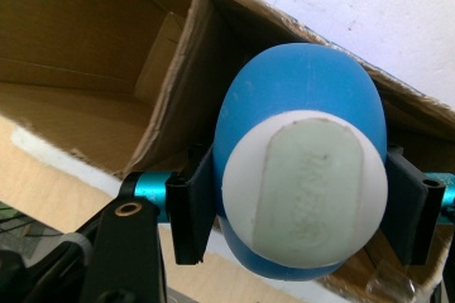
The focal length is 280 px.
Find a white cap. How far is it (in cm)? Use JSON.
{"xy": [303, 188], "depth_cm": 6.9}
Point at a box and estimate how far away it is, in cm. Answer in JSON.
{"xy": [119, 68], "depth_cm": 24.9}
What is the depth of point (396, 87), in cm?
11.5
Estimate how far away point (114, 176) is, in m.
0.130
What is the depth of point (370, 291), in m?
0.140
